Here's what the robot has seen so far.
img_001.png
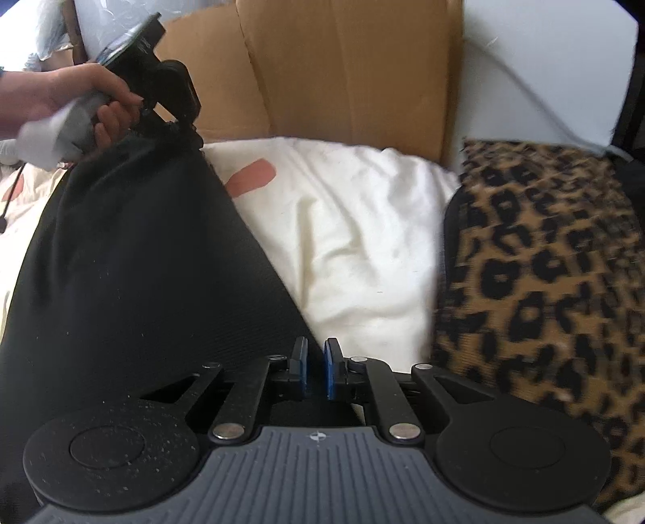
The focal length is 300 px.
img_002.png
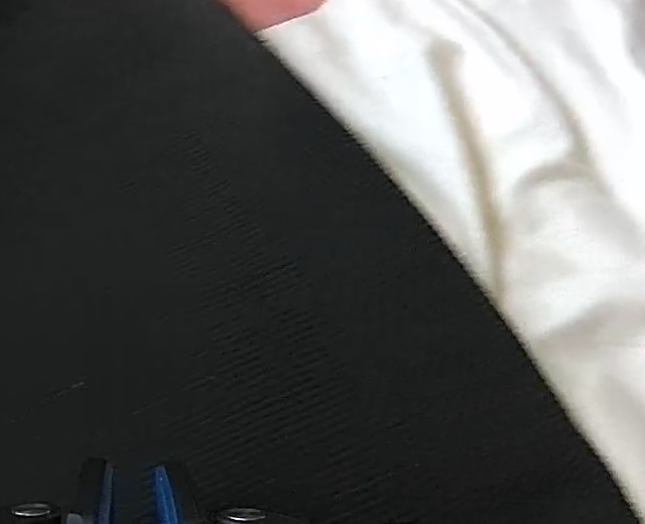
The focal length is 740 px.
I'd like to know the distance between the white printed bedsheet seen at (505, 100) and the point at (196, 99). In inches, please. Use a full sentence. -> In the real scene, the white printed bedsheet seen at (505, 100) and the point at (196, 99) are separated by 4.3 in, point to point.
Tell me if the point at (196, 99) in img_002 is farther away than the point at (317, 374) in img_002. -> Yes.
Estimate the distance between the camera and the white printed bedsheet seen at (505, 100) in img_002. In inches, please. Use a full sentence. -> The distance between the camera and the white printed bedsheet seen at (505, 100) in img_002 comes out to 9.9 in.
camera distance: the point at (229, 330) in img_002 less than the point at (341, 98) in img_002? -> Yes.
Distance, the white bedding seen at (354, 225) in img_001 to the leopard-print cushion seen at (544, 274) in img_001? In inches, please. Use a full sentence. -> Going straight from the white bedding seen at (354, 225) in img_001 to the leopard-print cushion seen at (544, 274) in img_001 covers 6.0 in.
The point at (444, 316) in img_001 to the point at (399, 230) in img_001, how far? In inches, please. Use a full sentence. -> The segment joining the point at (444, 316) in img_001 and the point at (399, 230) in img_001 has a length of 4.0 in.
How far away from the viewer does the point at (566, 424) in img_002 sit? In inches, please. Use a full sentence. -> The point at (566, 424) in img_002 is at a depth of 7.2 in.
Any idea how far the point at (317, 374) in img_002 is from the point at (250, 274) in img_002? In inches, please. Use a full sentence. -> Measured point to point, the point at (317, 374) in img_002 and the point at (250, 274) in img_002 are 1.5 in apart.
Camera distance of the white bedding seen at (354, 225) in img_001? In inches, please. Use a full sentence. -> From the look of it, the white bedding seen at (354, 225) in img_001 is 9.4 in from the camera.
